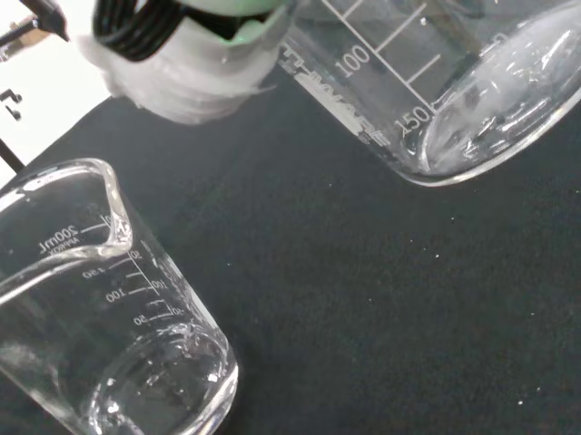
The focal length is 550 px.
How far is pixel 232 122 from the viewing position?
423 mm

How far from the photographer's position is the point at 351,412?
193 millimetres

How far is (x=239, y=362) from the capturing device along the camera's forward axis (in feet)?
0.75

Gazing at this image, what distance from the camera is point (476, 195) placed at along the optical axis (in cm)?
25.8

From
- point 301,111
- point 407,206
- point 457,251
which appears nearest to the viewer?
point 457,251

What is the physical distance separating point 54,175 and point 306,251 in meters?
0.12

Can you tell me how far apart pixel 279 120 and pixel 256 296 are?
6.90 inches

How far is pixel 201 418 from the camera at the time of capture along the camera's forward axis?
20.2 centimetres

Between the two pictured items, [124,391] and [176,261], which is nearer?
[124,391]

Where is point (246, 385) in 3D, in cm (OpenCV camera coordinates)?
(-1.8, 6.6, 21.9)

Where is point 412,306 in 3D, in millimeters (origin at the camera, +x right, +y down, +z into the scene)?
(47, 35, 220)

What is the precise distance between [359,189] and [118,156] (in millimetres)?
239

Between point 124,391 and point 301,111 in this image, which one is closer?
point 124,391

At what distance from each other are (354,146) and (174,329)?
0.17 metres

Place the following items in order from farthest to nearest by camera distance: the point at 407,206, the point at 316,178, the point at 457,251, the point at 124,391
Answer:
the point at 316,178 → the point at 407,206 → the point at 457,251 → the point at 124,391

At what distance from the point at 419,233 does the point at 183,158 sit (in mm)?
212

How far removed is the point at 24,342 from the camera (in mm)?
161

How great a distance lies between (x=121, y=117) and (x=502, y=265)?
0.41 meters

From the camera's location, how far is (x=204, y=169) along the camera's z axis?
378 mm

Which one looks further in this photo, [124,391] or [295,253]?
[295,253]

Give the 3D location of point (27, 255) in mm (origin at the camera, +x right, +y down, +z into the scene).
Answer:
(-99, 14, 209)

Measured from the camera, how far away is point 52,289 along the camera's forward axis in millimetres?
158

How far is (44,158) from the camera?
20.09 inches
